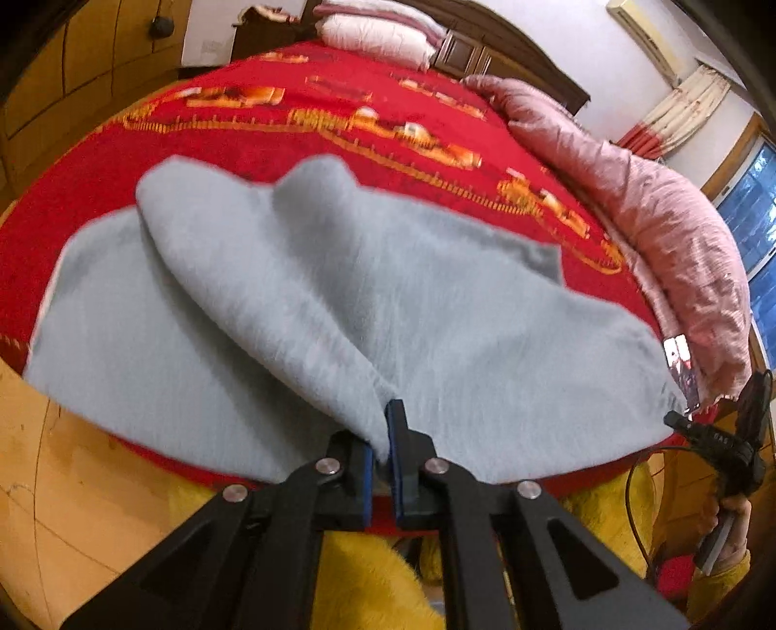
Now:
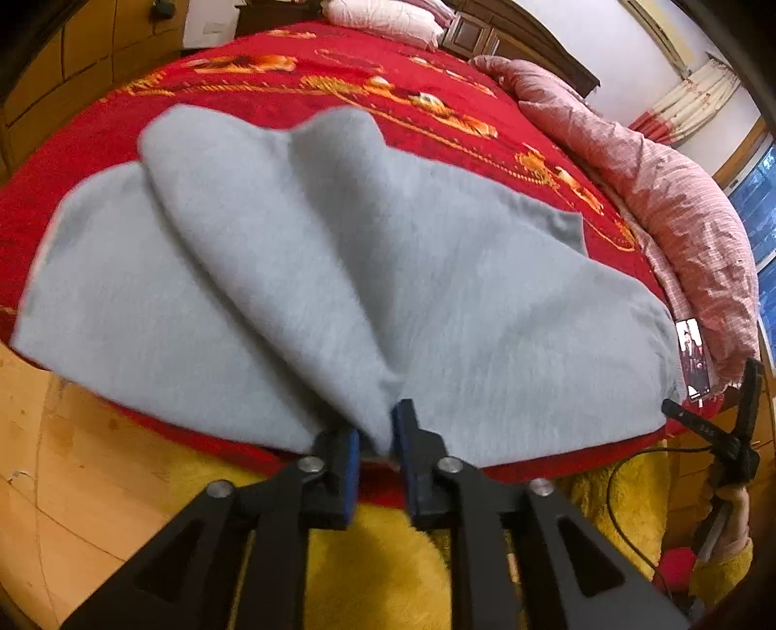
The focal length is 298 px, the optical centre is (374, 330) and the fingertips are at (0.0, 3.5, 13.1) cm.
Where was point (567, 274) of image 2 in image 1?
[543, 304]
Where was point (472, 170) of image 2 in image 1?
[447, 207]
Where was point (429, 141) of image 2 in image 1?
[408, 179]
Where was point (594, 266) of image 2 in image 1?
[570, 297]
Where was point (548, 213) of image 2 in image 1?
[523, 248]
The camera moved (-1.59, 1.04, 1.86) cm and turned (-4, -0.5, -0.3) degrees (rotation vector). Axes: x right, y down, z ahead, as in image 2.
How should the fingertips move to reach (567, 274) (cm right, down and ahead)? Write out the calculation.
In image 1: (543, 304)
Lens distortion: too large to triangulate
Depth ≈ 19.9 cm
Right of the camera ≈ 15.5 cm
Down from the camera ≈ -4.6 cm
Offset = (right, down, depth) − fingertips = (15.5, -4.6, 19.9) − (0.0, 3.5, 13.1) = (15.5, -8.1, 6.8) cm
Between the fingers? no
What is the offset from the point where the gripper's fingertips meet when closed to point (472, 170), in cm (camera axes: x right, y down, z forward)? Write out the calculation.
In image 1: (447, 207)
Lens distortion: too large to triangulate
Depth ≈ 24.0 cm
Right of the camera ≈ 9.2 cm
Down from the camera ≈ -15.1 cm
Offset = (right, down, depth) − fingertips = (9.2, -15.1, 24.0) − (0.0, 3.5, 13.1) = (9.2, -18.6, 10.9) cm
Between the fingers? no
